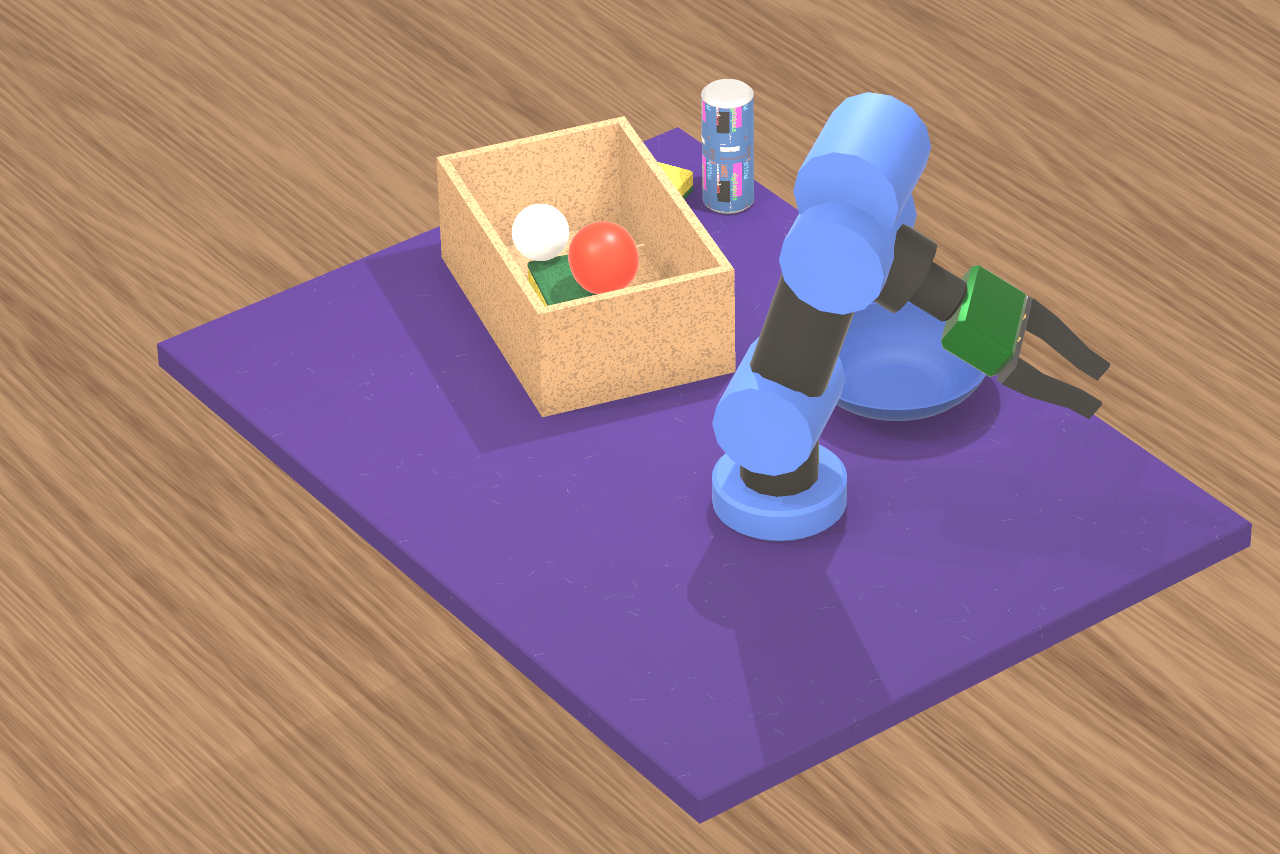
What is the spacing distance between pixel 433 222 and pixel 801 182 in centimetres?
230.5

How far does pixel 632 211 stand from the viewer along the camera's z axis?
4783 mm

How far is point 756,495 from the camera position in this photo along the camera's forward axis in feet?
14.397

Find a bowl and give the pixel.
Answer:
(901, 366)

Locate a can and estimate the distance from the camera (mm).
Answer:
[727, 146], 4788 mm

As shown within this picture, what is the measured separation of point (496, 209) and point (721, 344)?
0.317m

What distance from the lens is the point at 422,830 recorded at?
5.394 meters

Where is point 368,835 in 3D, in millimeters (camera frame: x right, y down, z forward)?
(-309, 465, 5389)

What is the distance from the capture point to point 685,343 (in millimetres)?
4570

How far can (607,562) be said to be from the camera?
436.7 cm

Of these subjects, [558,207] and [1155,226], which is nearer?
[558,207]

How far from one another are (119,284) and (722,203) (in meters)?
1.676

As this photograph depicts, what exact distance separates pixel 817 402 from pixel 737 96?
0.545m

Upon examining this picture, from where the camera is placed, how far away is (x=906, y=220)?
4.197 meters

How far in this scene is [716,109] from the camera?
4.765 meters

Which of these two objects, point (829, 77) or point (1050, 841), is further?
point (829, 77)

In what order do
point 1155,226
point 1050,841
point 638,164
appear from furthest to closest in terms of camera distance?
point 1155,226 → point 1050,841 → point 638,164

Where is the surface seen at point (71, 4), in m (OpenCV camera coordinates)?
(-0.830, -0.617, 6.910)

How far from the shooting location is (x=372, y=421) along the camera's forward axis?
4.556 m
